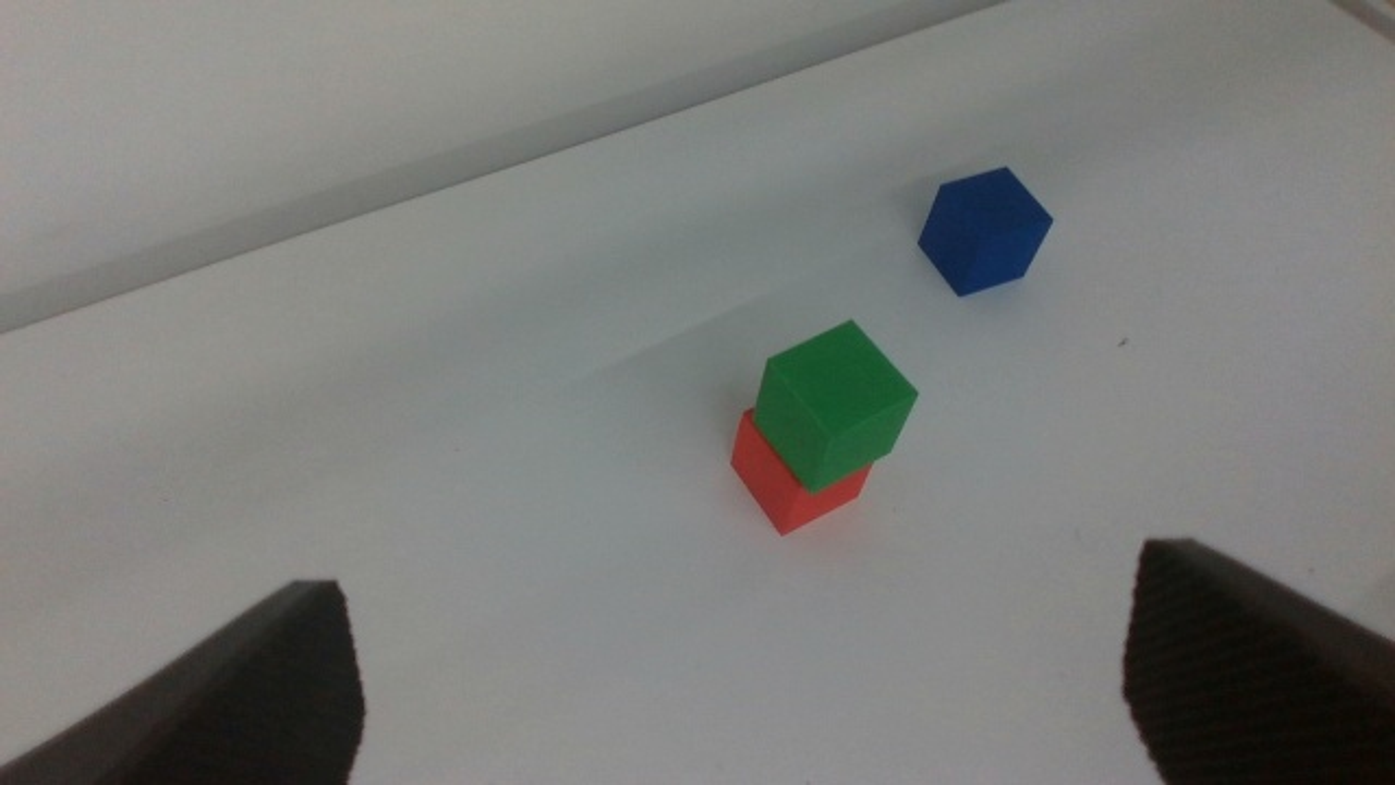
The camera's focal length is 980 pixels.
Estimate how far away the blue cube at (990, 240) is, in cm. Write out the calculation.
True span ≈ 7.5 cm
Edge pixels: (942, 186), (1022, 275)
Span in the image = √((1022 − 942)² + (275 − 186)²) = 120 px
Depth = focal length × true span / span in the image = 980 × 7.5 / 120 = 61.2 cm
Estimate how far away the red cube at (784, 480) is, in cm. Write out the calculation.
True span ≈ 5.8 cm
Edge pixels: (733, 457), (838, 505)
Span in the image = √((838 − 733)² + (505 − 457)²) = 115 px
Depth = focal length × true span / span in the image = 980 × 5.8 / 115 = 49.4 cm
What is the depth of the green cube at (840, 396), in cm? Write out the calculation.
True span ≈ 6.6 cm
Edge pixels: (776, 447), (887, 360)
Span in the image = √((887 − 776)² + (447 − 360)²) = 141 px
Depth = focal length × true span / span in the image = 980 × 6.6 / 141 = 45.9 cm
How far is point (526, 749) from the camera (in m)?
0.426
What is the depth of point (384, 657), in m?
0.441
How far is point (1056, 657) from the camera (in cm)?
47.4
